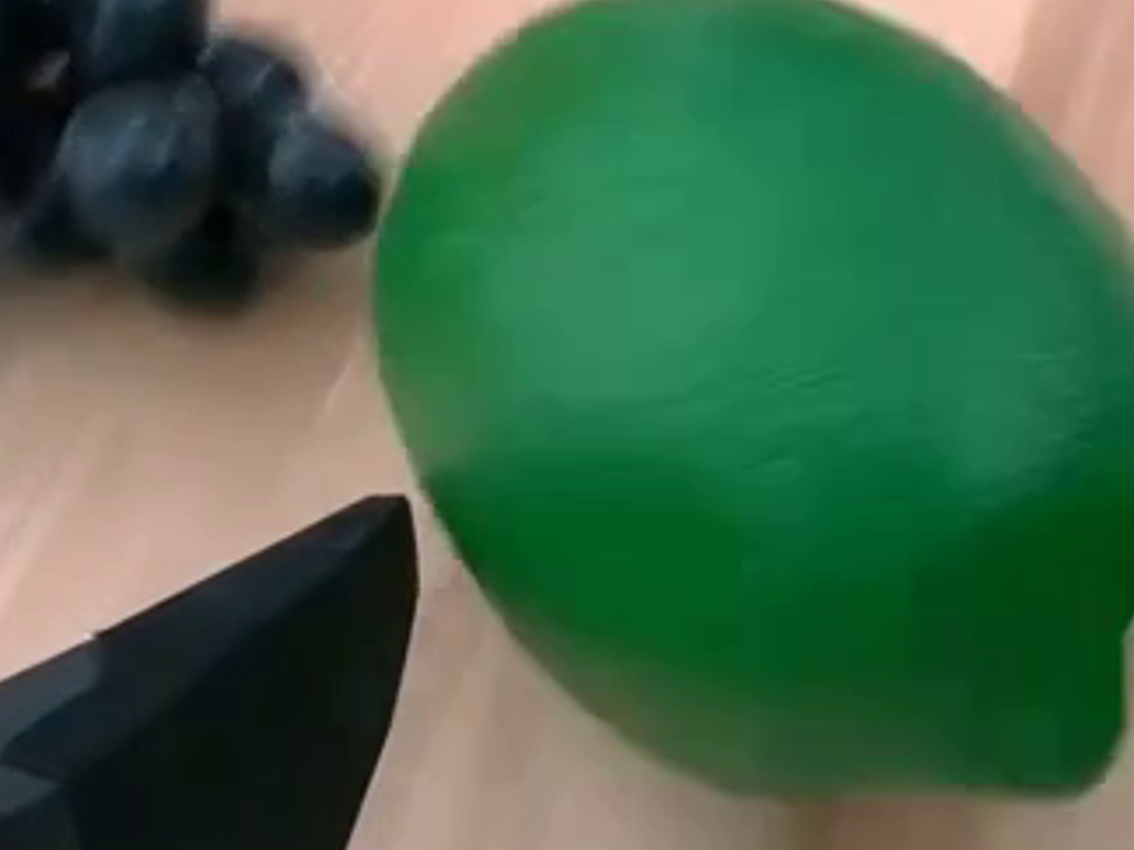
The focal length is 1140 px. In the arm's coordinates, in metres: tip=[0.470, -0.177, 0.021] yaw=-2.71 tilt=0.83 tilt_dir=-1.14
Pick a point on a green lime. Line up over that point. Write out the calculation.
Green lime: at (785, 379)
Going straight down, the gripper lands at: (799, 559)
Error right in the picture ≈ -0.004 m
Error up in the picture ≈ 0.002 m
Picture right, in the arm's axes = (cos(yaw), sin(yaw)) = (cos(-2.71), sin(-2.71)) = (-0.908, -0.418)
Picture up, in the arm's axes = (-sin(yaw), cos(yaw)) = (0.418, -0.908)
Move = error right · picture right + error up · picture up = -0.004 · (-0.908, -0.418) + 0.002 · (0.418, -0.908) = (0.004, 0.000) m
Goal = tip + move = (0.470, -0.177) + (0.004, 0.000) = (0.474, -0.177) m
Length of the move = √(0.004² + 0.000²) = 0.004 m
Lined up to begin with (within 0.02 m)? 0.004 < 0.02, so yes
